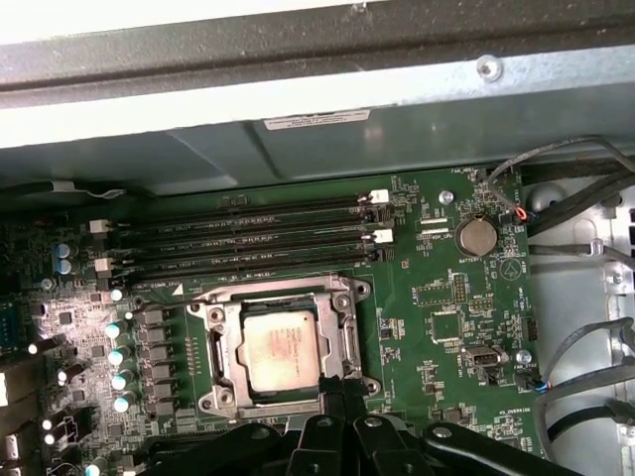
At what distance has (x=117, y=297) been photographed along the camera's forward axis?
8.36 inches

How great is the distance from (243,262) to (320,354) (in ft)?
0.217

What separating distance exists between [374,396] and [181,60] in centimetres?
20.2

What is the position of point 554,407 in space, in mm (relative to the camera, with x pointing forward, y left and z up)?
(231, -141, -98)

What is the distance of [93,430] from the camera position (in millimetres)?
222

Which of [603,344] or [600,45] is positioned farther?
[603,344]

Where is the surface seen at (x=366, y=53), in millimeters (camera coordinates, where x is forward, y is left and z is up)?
(70, -9, 34)

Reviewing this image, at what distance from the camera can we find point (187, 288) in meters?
0.220

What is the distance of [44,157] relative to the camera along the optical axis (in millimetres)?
138

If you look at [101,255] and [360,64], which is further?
[101,255]

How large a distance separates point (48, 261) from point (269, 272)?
0.126 metres

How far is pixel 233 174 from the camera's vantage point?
179mm

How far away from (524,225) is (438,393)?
0.107m

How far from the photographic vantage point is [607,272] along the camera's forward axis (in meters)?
0.234

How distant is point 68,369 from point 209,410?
0.080 m

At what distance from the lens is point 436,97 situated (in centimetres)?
7.2

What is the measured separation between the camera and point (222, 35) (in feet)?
0.225

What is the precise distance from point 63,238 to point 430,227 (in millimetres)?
206

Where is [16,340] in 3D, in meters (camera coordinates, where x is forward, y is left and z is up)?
(0.219, 0.170, -0.055)

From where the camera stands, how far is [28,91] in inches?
2.78

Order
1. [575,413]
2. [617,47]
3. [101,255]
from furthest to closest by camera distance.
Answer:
1. [575,413]
2. [101,255]
3. [617,47]

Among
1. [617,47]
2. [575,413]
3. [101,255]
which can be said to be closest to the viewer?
[617,47]

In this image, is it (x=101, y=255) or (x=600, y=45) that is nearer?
(x=600, y=45)
